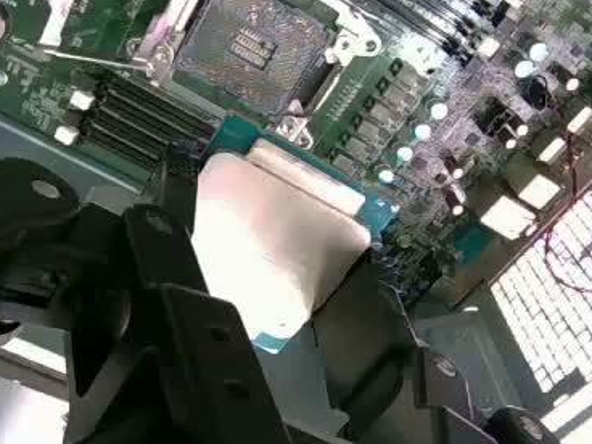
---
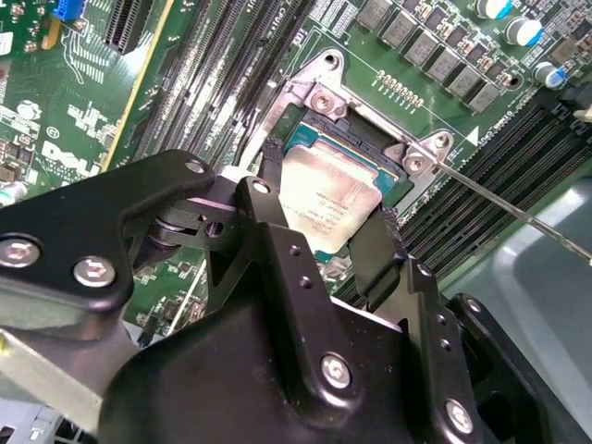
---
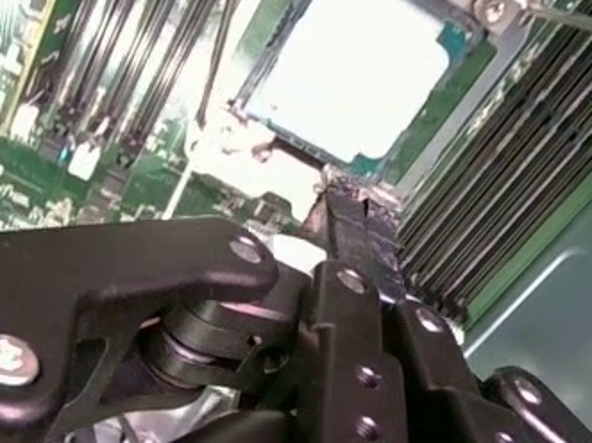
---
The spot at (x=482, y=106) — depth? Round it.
22 centimeters
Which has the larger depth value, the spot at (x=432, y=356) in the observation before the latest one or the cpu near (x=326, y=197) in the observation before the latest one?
The cpu near (x=326, y=197) in the observation before the latest one
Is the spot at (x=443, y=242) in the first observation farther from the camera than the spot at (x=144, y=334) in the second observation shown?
Yes
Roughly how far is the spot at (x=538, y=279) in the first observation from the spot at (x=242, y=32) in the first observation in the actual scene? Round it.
18 centimeters
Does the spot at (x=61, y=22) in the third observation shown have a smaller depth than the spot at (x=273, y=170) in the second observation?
No
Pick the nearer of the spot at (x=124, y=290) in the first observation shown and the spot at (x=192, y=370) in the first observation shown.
The spot at (x=192, y=370) in the first observation shown
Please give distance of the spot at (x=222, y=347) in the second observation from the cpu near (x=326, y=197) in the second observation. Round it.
9 centimeters
